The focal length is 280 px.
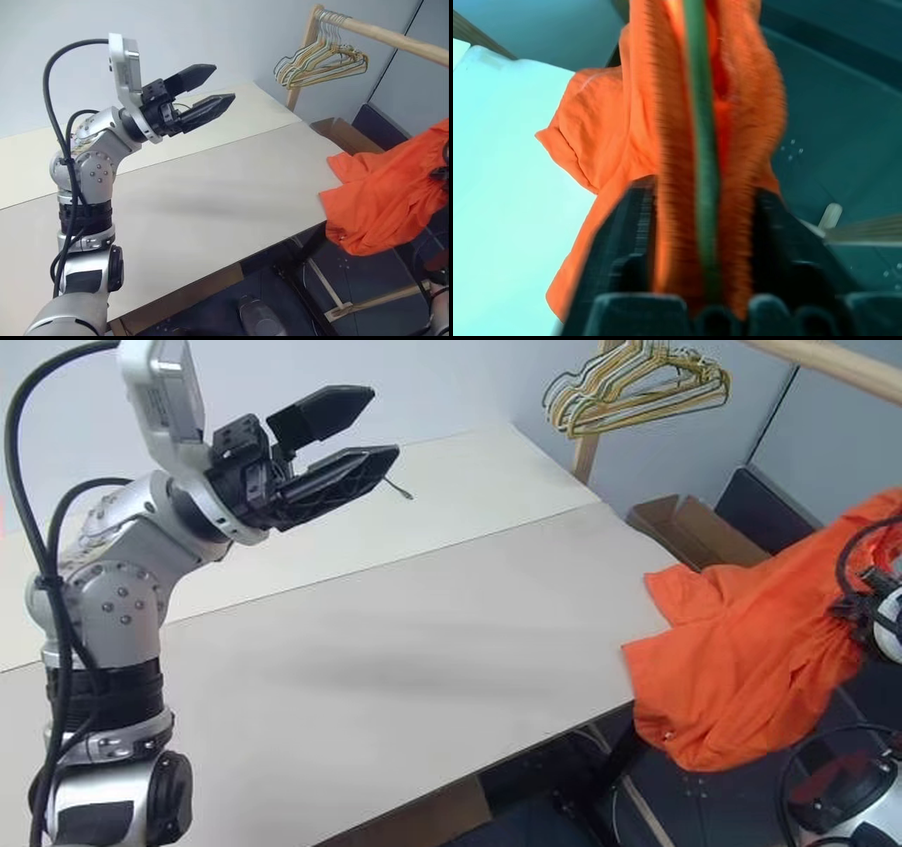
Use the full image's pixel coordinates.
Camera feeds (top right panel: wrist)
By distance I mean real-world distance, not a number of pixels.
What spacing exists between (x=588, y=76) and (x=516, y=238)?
0.206 metres

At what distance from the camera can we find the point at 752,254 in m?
0.072

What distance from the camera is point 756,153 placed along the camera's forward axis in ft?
0.265

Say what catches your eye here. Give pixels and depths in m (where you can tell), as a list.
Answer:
- bunched fabric (594, 140): 0.241 m
- green wire (699, 140)

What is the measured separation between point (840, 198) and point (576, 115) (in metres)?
0.827

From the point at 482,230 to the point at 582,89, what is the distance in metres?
0.231

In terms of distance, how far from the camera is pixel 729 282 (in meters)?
0.072

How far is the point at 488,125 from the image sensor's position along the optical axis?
0.400 meters

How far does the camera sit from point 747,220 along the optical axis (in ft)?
0.245

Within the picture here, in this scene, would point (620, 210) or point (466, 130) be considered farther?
point (466, 130)

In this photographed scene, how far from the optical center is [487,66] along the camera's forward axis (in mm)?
445

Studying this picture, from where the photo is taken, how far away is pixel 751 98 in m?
0.087

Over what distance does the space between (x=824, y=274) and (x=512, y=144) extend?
40.3cm

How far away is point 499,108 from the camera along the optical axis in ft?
1.325

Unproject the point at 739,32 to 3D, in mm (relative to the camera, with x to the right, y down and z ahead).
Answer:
(21, -45, 91)

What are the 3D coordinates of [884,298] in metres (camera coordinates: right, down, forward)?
(0.042, 0.026, 0.055)

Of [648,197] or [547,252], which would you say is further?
[547,252]

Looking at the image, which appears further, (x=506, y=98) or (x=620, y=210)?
(x=506, y=98)
